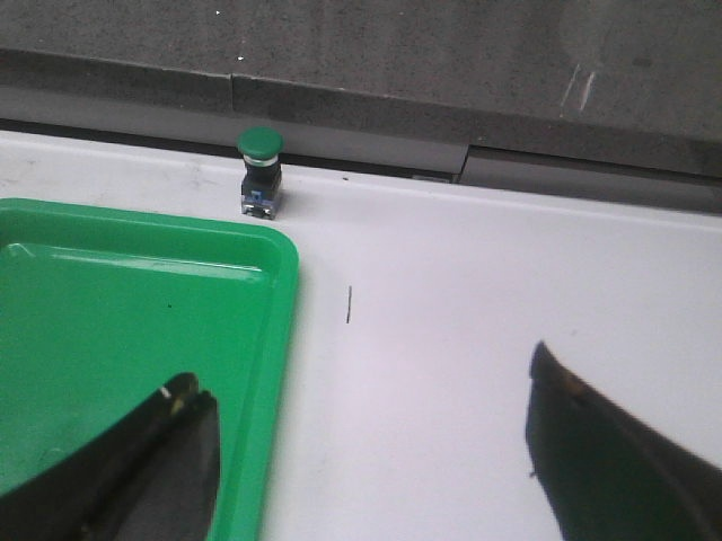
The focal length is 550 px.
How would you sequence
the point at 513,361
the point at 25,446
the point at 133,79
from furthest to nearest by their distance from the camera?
the point at 133,79 > the point at 513,361 > the point at 25,446

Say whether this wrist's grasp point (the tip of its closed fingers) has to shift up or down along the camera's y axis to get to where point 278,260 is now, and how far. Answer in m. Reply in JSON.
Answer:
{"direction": "up", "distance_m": 0.029}

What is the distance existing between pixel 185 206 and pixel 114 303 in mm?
119

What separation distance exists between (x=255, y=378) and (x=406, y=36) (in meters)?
0.388

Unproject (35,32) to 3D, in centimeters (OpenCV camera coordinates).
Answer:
(-28.5, -20.0, 49.6)

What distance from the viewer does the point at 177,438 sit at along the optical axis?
96mm

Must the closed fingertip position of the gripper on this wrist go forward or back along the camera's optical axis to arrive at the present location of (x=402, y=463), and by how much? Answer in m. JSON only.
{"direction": "forward", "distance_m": 0.261}

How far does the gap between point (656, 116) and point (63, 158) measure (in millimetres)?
564

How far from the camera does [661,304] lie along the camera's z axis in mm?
503

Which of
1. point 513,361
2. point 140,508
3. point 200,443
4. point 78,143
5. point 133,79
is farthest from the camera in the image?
point 78,143

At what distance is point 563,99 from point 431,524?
15.62 inches

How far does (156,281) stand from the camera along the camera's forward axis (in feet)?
1.470

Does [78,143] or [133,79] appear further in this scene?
[78,143]

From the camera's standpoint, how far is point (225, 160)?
0.560 metres

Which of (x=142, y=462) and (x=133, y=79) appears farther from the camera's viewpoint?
(x=133, y=79)

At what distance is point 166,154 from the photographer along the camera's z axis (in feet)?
1.817

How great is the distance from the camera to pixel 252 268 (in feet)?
1.533

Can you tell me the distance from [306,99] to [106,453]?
0.456 m

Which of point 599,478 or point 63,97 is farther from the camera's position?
point 63,97

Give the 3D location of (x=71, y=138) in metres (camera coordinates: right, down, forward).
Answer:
(-0.283, -0.118, 0.555)

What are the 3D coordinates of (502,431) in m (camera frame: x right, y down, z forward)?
(0.104, 0.125, 0.402)

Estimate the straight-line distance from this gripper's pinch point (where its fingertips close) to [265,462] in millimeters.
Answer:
247

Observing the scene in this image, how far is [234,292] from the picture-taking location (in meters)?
0.451

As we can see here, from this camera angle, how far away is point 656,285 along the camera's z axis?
0.518 metres

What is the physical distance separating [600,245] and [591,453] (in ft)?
1.650

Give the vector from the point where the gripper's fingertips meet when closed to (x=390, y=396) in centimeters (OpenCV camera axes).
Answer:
(2.2, 7.0, 29.3)

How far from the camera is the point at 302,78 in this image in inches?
19.74
